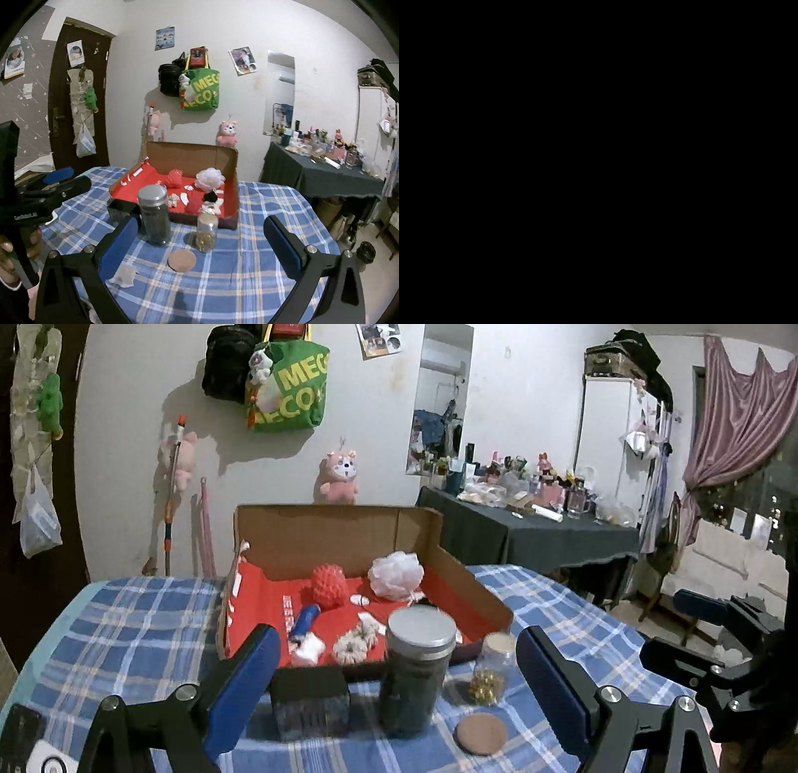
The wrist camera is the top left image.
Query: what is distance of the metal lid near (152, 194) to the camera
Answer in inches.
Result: 10 inches
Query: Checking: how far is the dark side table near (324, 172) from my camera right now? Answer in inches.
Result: 28 inches
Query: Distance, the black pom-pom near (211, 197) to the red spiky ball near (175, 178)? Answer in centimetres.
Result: 14 centimetres
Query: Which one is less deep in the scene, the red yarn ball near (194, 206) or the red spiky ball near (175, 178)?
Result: the red yarn ball
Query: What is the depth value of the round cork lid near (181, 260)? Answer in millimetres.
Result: 260 millimetres
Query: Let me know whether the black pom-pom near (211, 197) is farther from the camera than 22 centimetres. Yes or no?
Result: yes
